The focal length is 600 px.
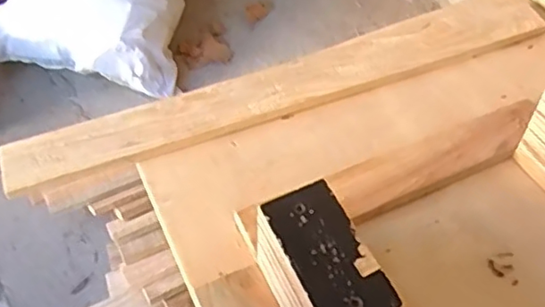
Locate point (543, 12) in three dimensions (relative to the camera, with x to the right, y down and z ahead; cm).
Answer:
(35.1, -18.3, 76.9)

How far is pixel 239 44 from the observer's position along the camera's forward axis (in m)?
1.649

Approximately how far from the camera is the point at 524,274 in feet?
1.829

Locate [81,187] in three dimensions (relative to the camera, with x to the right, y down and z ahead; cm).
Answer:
(-36.5, 6.3, 116.7)

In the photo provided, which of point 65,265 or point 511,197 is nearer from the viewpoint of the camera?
point 511,197

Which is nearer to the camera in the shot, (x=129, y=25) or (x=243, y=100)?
(x=243, y=100)

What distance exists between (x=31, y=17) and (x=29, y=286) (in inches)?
23.65

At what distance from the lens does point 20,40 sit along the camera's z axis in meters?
1.390

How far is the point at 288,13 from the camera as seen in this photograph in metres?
1.704

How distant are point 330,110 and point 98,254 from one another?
2.458 feet

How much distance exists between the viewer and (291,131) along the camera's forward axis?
0.645 metres

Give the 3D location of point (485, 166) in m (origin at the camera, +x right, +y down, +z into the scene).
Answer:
(0.214, 0.012, 0.613)

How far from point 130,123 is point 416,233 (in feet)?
1.004

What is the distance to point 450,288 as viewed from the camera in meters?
0.547

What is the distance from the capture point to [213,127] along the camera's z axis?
637 millimetres

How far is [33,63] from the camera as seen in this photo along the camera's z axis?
1499mm

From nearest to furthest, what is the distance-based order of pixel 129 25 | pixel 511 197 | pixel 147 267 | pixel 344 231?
1. pixel 344 231
2. pixel 511 197
3. pixel 147 267
4. pixel 129 25

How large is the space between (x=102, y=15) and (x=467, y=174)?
0.990m

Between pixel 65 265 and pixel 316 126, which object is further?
pixel 65 265

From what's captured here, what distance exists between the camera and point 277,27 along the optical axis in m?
1.680

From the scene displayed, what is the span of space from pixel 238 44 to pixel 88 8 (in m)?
0.452

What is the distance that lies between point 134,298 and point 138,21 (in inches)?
24.90

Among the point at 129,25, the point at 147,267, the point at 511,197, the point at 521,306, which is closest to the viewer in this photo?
the point at 521,306
